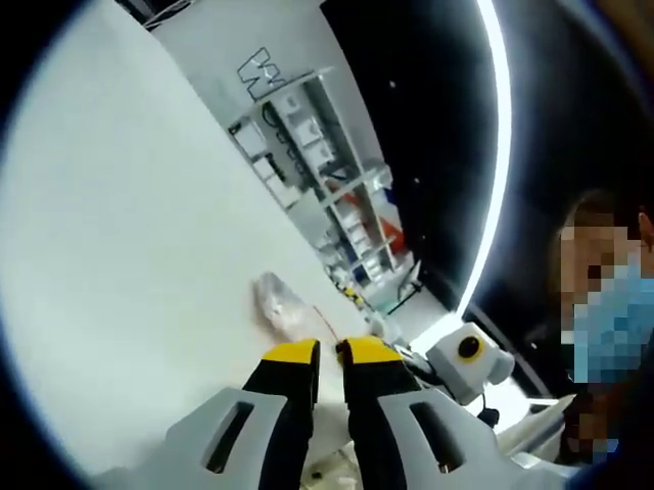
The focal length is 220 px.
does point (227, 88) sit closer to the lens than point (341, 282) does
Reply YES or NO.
NO
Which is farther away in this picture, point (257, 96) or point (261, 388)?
point (257, 96)
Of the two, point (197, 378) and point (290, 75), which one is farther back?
point (290, 75)
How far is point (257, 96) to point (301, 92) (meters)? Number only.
0.57
